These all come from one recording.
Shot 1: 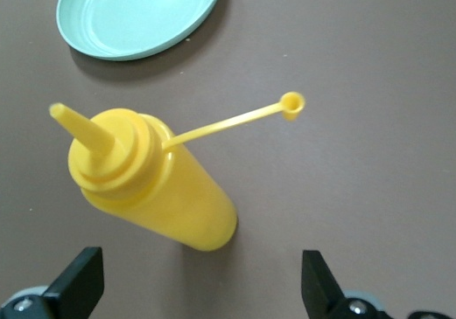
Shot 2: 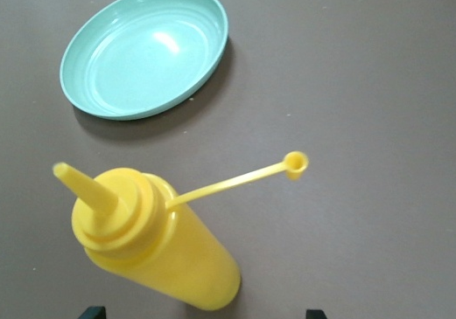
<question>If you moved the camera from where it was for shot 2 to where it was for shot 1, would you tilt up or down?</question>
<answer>down</answer>
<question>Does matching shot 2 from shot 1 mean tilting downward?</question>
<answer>no</answer>
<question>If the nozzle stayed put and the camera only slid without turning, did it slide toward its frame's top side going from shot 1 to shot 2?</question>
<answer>yes</answer>
